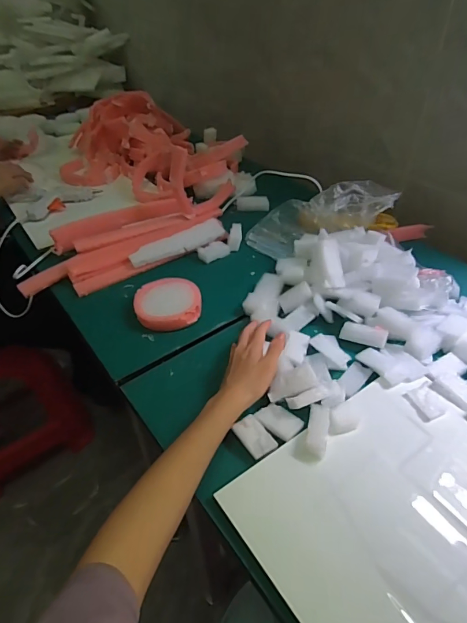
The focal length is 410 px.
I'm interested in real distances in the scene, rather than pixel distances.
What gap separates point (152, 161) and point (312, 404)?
2.289 ft

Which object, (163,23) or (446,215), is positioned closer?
(446,215)

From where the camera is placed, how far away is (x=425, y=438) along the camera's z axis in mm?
451

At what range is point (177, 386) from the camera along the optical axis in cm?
52.7

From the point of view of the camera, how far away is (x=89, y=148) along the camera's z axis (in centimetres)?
103.9

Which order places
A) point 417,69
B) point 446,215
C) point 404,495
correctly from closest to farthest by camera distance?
point 404,495 → point 417,69 → point 446,215

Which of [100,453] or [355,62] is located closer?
[355,62]

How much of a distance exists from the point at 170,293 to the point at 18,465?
89.9 centimetres

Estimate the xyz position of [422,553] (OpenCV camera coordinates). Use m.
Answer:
(0.170, 0.219, 0.369)

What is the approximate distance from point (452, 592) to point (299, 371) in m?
0.243

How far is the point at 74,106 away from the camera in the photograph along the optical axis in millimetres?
1584

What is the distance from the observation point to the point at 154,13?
4.832 feet

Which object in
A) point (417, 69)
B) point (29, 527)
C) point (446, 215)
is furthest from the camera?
point (29, 527)

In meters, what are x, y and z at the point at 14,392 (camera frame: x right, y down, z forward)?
(-0.732, 0.270, 1.368)

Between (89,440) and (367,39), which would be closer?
(367,39)

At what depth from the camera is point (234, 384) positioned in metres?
0.463

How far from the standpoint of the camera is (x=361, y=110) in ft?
2.912

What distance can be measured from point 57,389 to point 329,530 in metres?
1.060

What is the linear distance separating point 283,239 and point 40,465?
0.988 m

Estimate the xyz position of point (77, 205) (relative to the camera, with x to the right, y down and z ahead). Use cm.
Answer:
(-32.9, -22.4, 86.3)

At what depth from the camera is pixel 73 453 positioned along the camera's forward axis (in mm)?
1238

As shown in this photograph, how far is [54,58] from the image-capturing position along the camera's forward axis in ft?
5.016

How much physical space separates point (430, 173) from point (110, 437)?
1.121m
